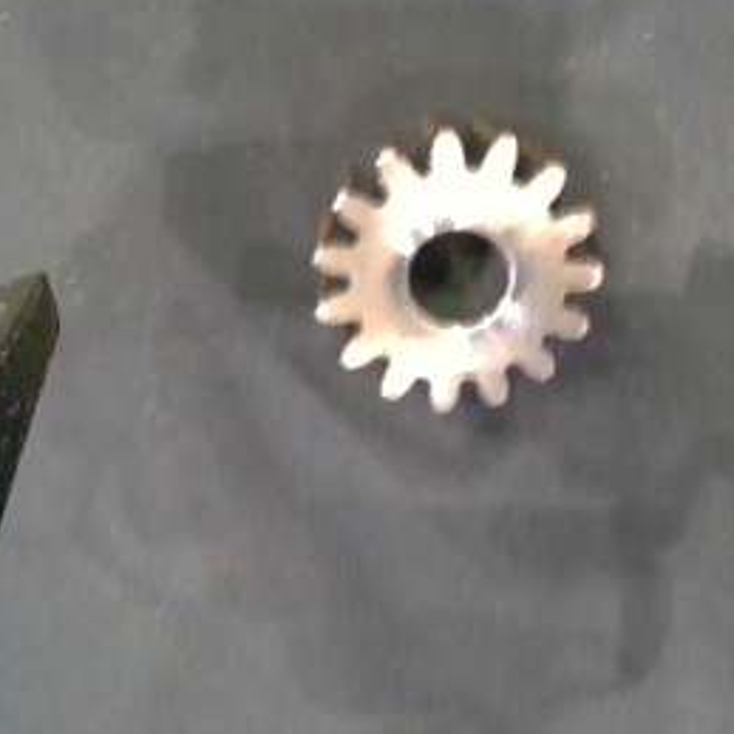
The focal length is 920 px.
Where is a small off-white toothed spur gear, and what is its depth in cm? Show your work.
Pixel: (446, 259)
Endpoints: (352, 185), (545, 339)
Span in the image = sqrt((545 - 352)**2 + (339 - 185)**2) = 247 px
True span ~ 3.7 cm
Distance = focal length * true span / span in the image = 920 * 3.7 / 247 = 13.8 cm
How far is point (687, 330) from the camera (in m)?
0.17
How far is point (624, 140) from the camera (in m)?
0.15
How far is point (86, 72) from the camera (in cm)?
14.9
